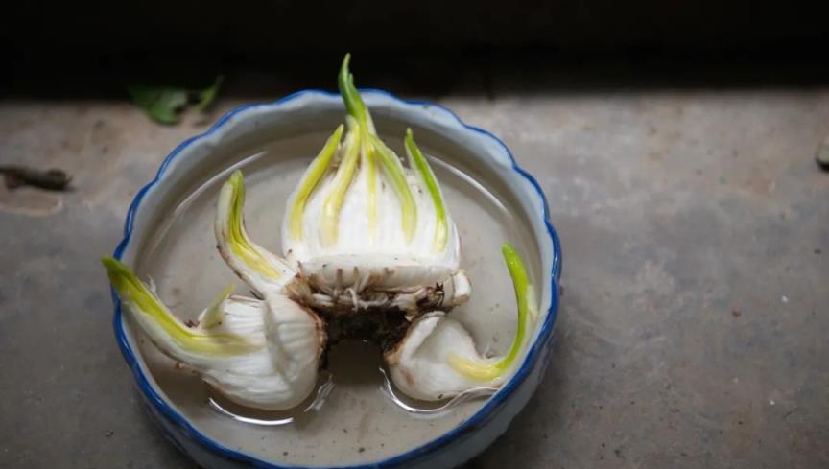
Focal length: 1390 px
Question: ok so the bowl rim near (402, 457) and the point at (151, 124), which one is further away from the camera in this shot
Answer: The point at (151, 124).

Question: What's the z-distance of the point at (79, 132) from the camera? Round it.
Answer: 80 cm.

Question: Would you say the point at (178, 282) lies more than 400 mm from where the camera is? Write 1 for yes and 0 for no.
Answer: 1

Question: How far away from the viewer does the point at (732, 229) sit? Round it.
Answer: 76 cm.

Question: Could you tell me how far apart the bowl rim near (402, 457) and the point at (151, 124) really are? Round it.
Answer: 31 cm.

